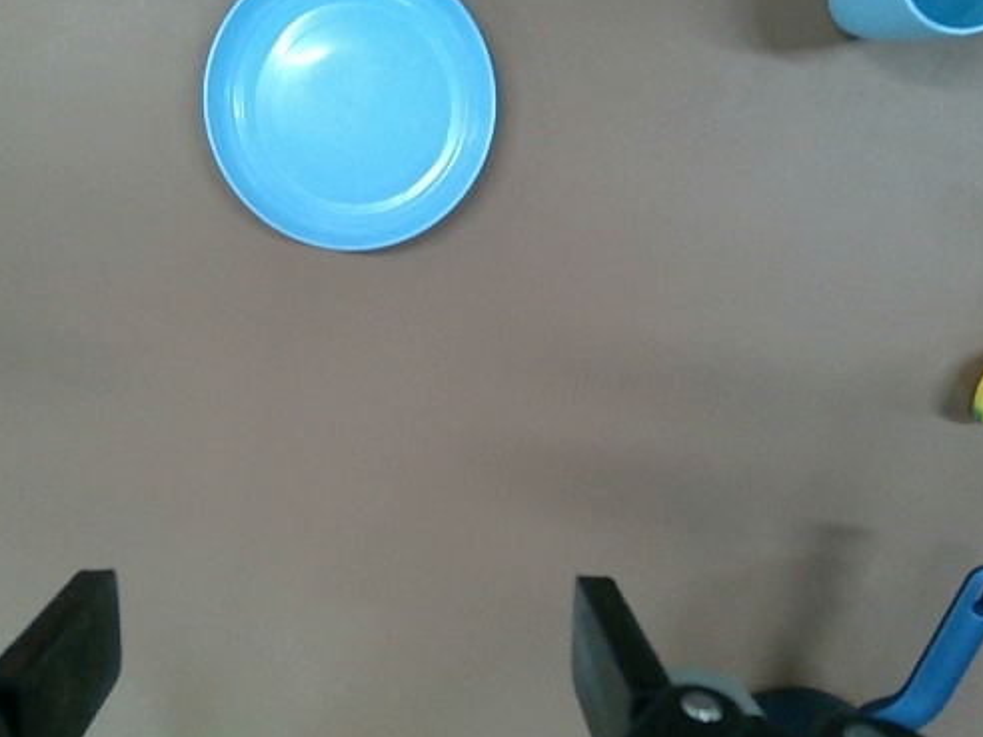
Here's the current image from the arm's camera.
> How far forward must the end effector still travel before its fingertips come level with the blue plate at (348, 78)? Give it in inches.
15.7 inches
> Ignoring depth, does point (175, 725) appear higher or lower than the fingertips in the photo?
lower
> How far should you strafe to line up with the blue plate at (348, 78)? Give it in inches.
left: 1.0 inches
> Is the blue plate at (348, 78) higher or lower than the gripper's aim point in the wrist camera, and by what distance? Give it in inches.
up: 7.0 inches
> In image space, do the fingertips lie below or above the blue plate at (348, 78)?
below
